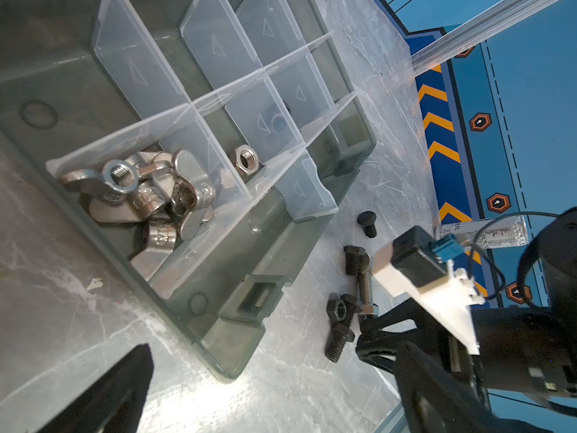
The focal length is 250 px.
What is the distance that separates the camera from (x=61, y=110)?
139mm

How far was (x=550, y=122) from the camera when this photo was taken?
58.7cm

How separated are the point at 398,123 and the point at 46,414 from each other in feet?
2.032

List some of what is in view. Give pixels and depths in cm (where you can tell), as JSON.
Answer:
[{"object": "organiser", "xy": [220, 345]}, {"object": "silver hex nut", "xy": [247, 160], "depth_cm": 21.7}]

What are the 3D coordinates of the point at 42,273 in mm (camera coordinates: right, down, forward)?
(-129, 28, 126)

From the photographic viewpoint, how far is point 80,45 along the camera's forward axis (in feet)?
0.484

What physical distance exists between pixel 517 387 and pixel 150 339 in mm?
264

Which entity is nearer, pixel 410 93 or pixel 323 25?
pixel 323 25

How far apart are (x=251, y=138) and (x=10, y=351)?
196 mm

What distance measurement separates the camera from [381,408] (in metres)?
0.332

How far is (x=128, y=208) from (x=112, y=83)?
8.4 centimetres

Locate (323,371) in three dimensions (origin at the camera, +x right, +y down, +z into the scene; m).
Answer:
(0.035, 0.150, 0.266)

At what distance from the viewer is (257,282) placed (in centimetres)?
19.6

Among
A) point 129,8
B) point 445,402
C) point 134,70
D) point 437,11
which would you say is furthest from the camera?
point 437,11

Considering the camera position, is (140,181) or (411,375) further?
(140,181)

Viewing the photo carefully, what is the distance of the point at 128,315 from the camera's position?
0.150 meters

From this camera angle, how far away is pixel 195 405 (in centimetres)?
17.0

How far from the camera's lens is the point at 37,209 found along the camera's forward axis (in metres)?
0.128
